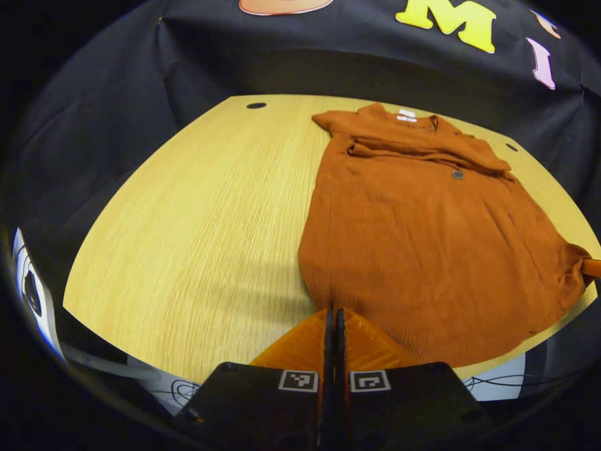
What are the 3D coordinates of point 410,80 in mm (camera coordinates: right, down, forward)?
(297, -491, 455)

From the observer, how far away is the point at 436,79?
0.425 meters

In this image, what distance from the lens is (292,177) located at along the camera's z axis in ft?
0.874

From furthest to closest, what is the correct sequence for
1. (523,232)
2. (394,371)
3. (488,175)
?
(488,175)
(523,232)
(394,371)

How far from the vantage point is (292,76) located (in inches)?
20.05

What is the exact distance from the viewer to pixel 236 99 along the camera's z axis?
1.790ft

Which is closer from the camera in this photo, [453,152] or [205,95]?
[453,152]

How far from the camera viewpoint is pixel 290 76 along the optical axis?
51.0 centimetres

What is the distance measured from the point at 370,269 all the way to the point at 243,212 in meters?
0.141

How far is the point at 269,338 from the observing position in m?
0.139

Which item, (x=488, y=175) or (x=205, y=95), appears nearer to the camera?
(x=488, y=175)

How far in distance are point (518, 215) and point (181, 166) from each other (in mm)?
522

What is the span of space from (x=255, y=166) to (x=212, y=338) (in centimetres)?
23.9

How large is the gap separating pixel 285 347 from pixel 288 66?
2.299 feet

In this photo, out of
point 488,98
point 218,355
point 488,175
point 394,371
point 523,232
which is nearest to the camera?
point 394,371

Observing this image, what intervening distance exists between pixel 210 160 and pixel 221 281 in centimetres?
22.0

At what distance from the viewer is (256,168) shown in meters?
0.283

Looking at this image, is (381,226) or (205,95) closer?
(381,226)

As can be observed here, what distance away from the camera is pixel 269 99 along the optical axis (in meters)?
0.534

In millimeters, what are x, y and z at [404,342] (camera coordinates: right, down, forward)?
(71, 97, 126)

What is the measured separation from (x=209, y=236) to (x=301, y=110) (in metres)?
0.407

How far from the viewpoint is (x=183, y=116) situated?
0.618 metres

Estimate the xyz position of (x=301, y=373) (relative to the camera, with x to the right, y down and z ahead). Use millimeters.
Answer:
(-3, 64, 67)
